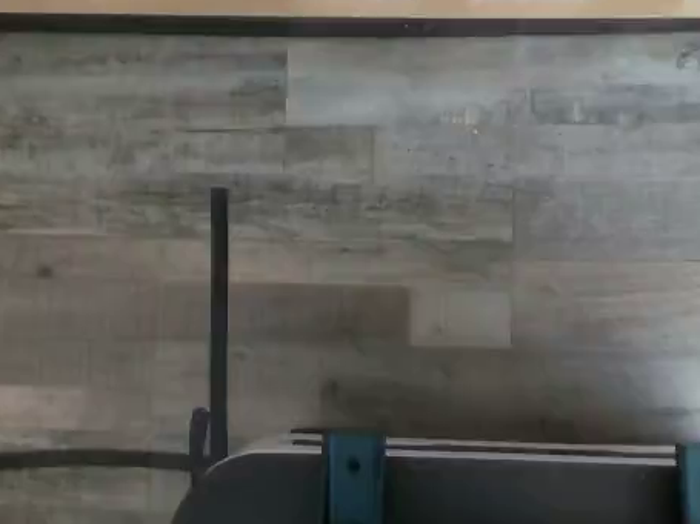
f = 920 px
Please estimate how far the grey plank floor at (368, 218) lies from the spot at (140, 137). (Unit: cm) Roughly 27.0cm
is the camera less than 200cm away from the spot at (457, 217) Yep
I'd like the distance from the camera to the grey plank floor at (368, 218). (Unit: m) Roughly 0.990m
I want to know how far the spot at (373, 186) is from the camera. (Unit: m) Roughly 0.991m
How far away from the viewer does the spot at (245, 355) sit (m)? Roughly 1.001m
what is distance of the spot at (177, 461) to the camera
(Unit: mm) Roughly 1003mm
